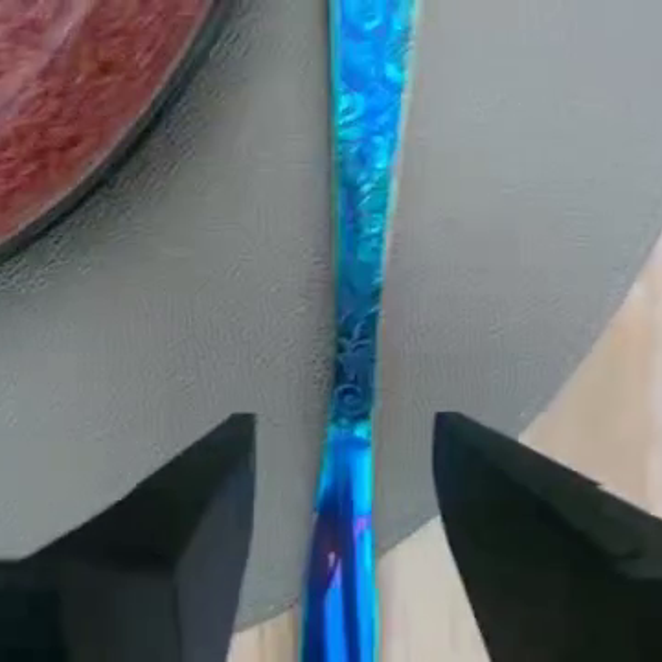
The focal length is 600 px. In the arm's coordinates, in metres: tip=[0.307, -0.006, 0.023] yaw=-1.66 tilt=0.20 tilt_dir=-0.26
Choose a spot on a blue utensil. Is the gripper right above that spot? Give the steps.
Blue utensil: at (352, 350)
Going straight down, the gripper lands at: (327, 394)
Offset right in the picture ≈ 0.006 m
Offset up in the picture ≈ 0.011 m
Picture right, in the arm's axes = (cos(yaw), sin(yaw)) = (cos(-1.66), sin(-1.66)) = (-0.089, -0.996)
Picture up, in the arm's axes = (-sin(yaw), cos(yaw)) = (0.996, -0.089)
Move = offset right * picture right + offset up * picture up = 0.006 * (-0.089, -0.996) + 0.011 * (0.996, -0.089) = (0.010, -0.007) m
New position = tip + move = (0.307, -0.006) + (0.010, -0.007) = (0.317, -0.013) m
Distance to move = sqrt(0.010^2 + (-0.007)^2) = 0.012 m
Lined up (within 0.02 m)? 0.012 < 0.02, so yes
